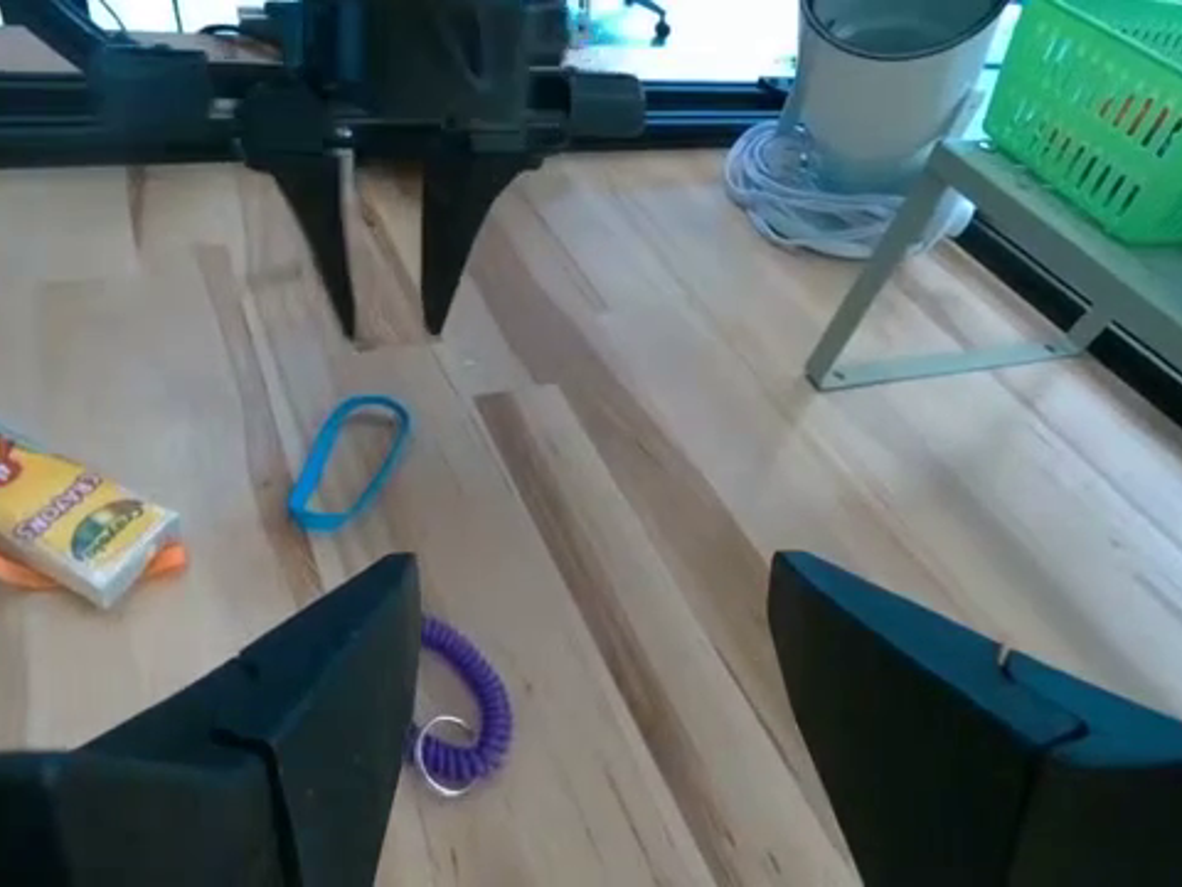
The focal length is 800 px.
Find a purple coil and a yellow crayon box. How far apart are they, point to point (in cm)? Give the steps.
Purple coil: pixel (461, 765), depth ≈ 25.0 cm
Yellow crayon box: pixel (3, 489), depth ≈ 27.4 cm
Gap across the image ≈ 18.3 cm
Depth gap = 27.4 − 25.0 = 2.4 cm
Distance = √(gap across the image² + depth gap²) = √(18.3² + 2.4²) = 18.5 cm
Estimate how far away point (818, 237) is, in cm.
51.8
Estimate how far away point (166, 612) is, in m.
0.27
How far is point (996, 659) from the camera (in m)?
0.07
